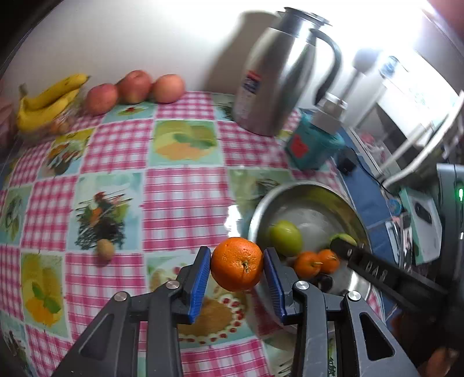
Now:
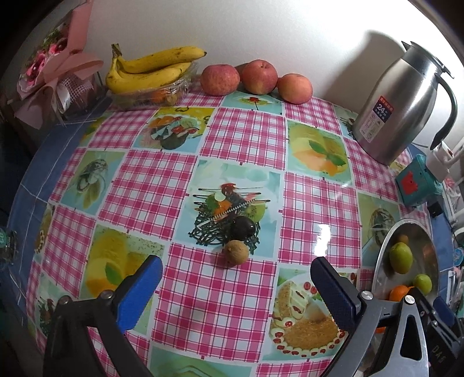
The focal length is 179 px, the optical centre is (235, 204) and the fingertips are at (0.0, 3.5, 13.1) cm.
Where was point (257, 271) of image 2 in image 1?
[128, 264]
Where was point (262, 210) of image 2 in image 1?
[125, 208]
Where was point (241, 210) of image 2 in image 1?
[109, 212]
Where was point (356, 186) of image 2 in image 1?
[226, 164]
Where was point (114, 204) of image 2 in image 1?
[29, 231]
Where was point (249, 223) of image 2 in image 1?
[111, 222]
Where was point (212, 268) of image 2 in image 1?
[94, 268]
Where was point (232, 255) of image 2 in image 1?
[100, 253]
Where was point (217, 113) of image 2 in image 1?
[96, 132]
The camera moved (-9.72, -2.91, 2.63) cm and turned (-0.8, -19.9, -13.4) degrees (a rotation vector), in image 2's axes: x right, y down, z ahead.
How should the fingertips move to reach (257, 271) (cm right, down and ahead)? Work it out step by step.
Match in image 1: (128, 264)
Lens distortion: too large to triangulate
Depth by eye ≈ 18.6 cm
Right of the camera ≈ 2.5 cm
Down from the camera ≈ 7.4 cm
From the fingertips = (right, down, depth) − fingertips = (2.5, 7.4, 18.6) − (0.0, 3.5, 13.1) = (2.5, 3.9, 5.5) cm
Between the fingers? no
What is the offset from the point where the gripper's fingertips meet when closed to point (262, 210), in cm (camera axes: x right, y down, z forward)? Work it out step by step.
Match in image 1: (125, 208)
Lens distortion: too large to triangulate
Depth by eye ≈ 21.5 cm
Right of the camera ≈ 3.4 cm
Down from the camera ≈ 0.8 cm
From the fingertips = (right, down, depth) − fingertips = (3.4, 0.8, 21.5) − (0.0, 3.5, 13.1) = (3.4, -2.7, 8.4) cm
Between the fingers? no
